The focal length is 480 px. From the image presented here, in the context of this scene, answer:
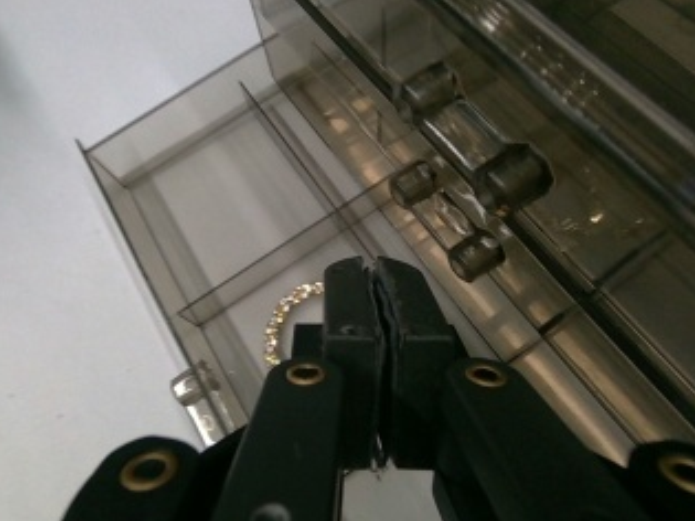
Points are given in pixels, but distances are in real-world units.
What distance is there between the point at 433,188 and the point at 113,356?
13.1 centimetres

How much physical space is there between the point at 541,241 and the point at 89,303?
6.45 inches

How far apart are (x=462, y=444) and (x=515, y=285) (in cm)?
7.1

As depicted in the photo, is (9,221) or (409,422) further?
(9,221)

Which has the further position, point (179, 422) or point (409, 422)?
point (179, 422)

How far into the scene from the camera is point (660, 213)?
0.07 metres

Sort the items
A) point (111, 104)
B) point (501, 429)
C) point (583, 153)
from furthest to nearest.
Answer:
point (111, 104) > point (583, 153) > point (501, 429)

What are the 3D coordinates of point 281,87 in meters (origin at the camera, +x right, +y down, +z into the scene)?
(-0.030, -0.077, 0.212)

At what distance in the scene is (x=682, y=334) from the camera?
0.278 ft

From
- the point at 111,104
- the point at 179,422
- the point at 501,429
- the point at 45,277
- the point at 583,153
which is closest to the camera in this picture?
the point at 501,429

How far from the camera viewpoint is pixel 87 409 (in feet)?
0.55

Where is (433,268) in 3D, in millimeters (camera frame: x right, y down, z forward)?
(31, 3, 175)

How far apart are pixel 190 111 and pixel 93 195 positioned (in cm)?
5.7

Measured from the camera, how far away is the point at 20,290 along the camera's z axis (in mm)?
187

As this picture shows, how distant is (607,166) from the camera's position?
0.08m

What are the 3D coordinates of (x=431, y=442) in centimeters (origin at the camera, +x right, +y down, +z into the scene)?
(1.3, 2.8, 7.5)

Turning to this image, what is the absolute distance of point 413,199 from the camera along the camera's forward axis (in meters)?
0.13

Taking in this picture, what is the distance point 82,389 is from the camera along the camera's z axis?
6.67 inches

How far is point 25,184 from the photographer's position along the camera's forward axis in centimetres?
20.7

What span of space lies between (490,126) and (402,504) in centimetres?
11.4

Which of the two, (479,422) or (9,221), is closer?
(479,422)

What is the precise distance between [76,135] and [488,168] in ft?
0.66

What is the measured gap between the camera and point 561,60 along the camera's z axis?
3.10 inches
